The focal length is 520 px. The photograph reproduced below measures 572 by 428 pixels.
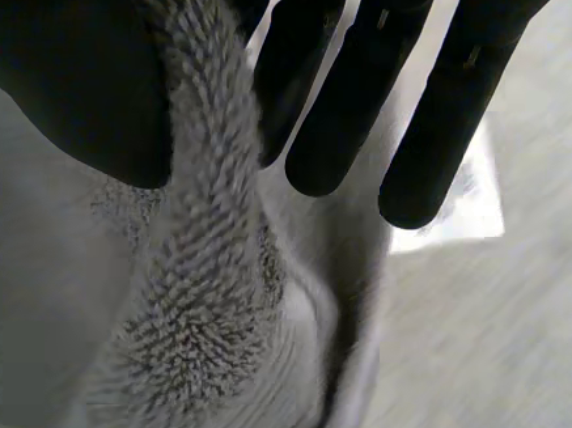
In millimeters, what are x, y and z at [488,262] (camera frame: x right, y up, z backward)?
(205, -49, -538)

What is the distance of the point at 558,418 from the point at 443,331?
124mm

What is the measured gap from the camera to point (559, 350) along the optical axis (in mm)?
510

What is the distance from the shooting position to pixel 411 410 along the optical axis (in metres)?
0.490

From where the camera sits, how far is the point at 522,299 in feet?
1.728

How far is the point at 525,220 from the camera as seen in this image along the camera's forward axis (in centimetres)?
55.9

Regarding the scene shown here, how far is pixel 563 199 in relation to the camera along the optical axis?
565mm

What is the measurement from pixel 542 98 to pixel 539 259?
0.196 m

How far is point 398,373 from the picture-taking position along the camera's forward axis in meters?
0.500

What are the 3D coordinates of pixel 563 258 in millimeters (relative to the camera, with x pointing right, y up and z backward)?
(281, -45, -543)

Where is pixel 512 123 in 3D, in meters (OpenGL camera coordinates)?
(0.256, 0.103, -0.602)

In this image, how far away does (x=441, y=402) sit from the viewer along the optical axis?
1.616 ft

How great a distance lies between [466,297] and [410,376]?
0.318 feet

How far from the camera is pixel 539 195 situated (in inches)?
22.36

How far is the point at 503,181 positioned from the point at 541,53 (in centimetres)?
17.9

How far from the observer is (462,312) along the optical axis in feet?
1.706

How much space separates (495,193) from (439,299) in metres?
0.139
